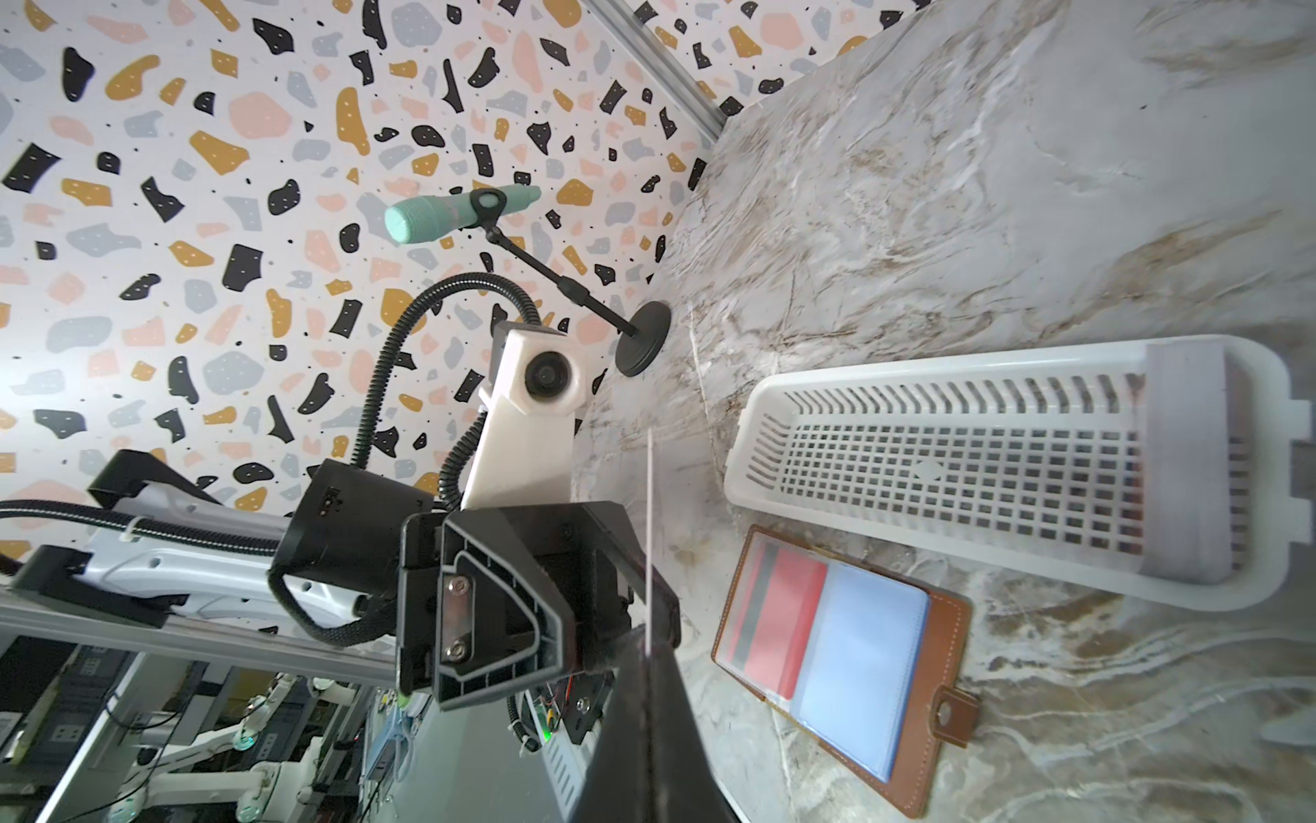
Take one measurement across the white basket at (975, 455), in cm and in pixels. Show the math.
True size ≈ 10.5 cm
Edge pixels: (1004, 565), (1051, 348)
Size in pixels = sqrt((1051 - 1004)^2 + (565 - 348)^2) = 222 px
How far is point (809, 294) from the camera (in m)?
0.453
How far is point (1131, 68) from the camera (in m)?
0.301
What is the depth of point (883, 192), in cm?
43.3
